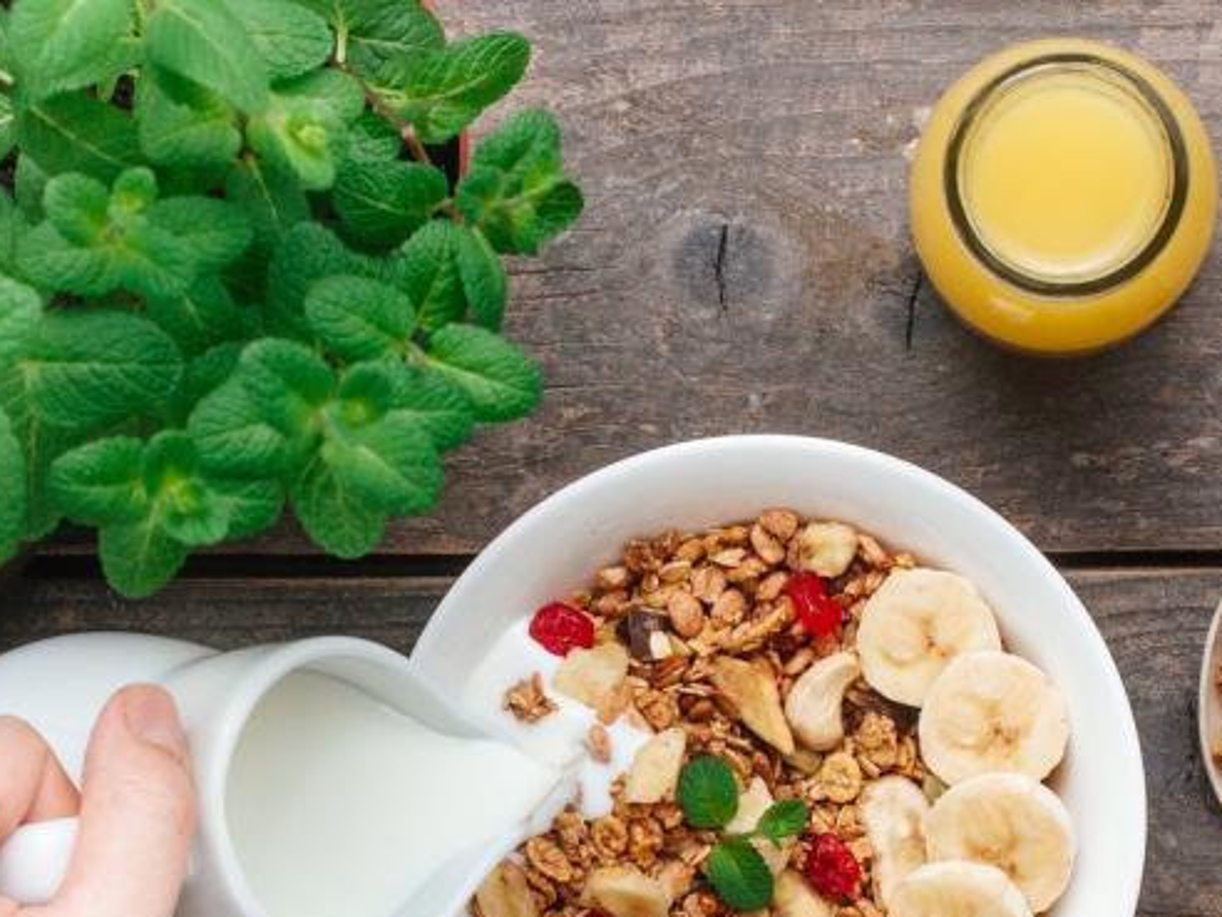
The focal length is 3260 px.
> What's the grasp width for the glass jar located at column 1061, row 195? Use a full sentence.
The glass jar located at column 1061, row 195 is roughly 6.4 centimetres across.
> Could you work out the distance between the glass jar located at column 1061, row 195 and the white ceramic pitcher located at column 214, row 885? Use a full sentence.
The Euclidean distance from the glass jar located at column 1061, row 195 to the white ceramic pitcher located at column 214, row 885 measures 25.3 centimetres.
> Depth of the glass jar located at column 1061, row 195 from the viewer? Use a full sentence.
Relative to the camera, the glass jar located at column 1061, row 195 sits at a depth of 69.3 centimetres.
> Which sits in front relative to the camera, the white ceramic pitcher located at column 214, row 885 or the white ceramic bowl located at column 1081, row 779? Use a full sentence.
The nearer to the camera, of the white ceramic pitcher located at column 214, row 885 and the white ceramic bowl located at column 1081, row 779, is the white ceramic pitcher.
